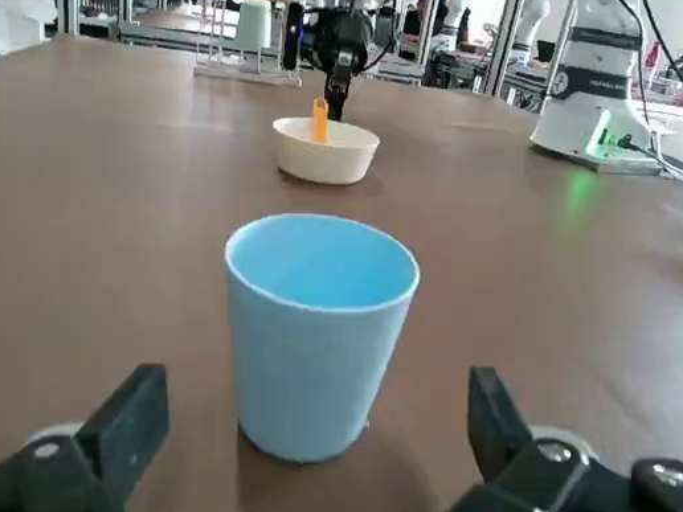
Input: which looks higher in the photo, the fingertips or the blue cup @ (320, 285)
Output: The blue cup @ (320, 285).
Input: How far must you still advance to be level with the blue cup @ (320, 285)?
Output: 8.7 centimeters.
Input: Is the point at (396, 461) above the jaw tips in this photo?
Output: No.
